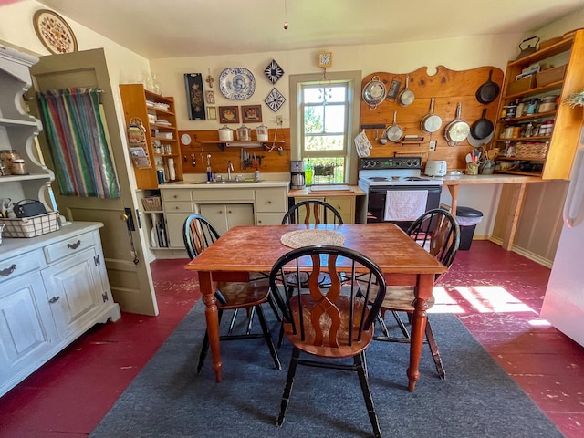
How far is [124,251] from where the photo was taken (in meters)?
1.95

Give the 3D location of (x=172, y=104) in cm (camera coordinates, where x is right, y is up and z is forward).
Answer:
(-158, 152, 330)

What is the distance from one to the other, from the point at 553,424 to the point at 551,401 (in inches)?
6.6

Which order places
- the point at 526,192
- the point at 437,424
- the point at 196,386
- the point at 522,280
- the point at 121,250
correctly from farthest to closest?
the point at 526,192 > the point at 522,280 > the point at 121,250 > the point at 196,386 > the point at 437,424

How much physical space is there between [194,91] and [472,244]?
4.25 m

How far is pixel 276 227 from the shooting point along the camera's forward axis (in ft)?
5.93

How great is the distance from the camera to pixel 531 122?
9.21 ft

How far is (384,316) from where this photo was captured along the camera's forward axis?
187 centimetres

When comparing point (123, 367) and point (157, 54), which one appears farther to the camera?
point (157, 54)

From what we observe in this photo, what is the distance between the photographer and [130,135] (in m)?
2.63

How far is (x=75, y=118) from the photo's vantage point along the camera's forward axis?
168cm

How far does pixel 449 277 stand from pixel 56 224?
10.9 feet

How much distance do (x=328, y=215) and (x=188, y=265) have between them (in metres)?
2.00

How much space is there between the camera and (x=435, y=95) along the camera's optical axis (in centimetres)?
311

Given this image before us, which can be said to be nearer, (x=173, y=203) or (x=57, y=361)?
(x=57, y=361)

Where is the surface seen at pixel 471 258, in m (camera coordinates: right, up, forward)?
(2.12, -0.47, 2.94)

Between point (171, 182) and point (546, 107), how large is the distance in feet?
14.0

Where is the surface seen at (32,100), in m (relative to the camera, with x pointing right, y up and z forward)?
(-1.81, 0.82, 1.73)

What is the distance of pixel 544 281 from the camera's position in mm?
2383

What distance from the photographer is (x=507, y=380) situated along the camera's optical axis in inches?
54.6

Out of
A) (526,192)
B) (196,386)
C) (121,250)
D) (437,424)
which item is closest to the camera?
(437,424)

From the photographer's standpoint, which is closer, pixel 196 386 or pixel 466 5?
pixel 196 386

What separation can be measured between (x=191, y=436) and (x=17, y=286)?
3.97 feet
